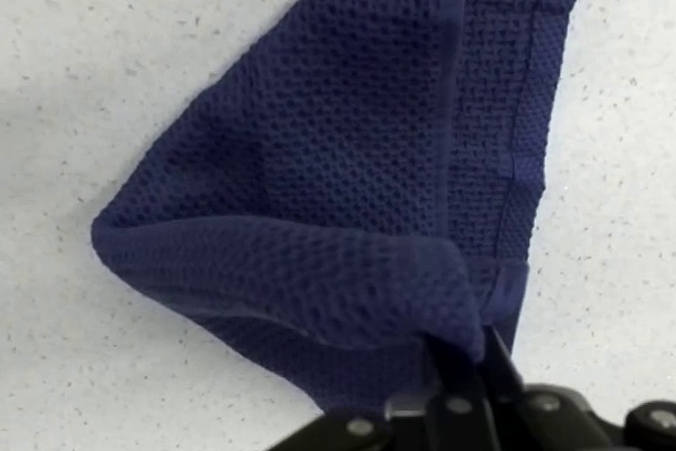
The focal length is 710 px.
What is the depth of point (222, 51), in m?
0.28
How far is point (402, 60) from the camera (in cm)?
26.9
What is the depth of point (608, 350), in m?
0.39
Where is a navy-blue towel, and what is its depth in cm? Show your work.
Position in the image: (302, 148)
Endpoints: (165, 133), (539, 196)
Size in pixels = sqrt((539 - 165)^2 + (196 - 133)^2) = 379 px
Real size: about 16.8 cm
Depth = focal length * real size / size in pixels = 710 * 16.8 / 379 = 31.5 cm
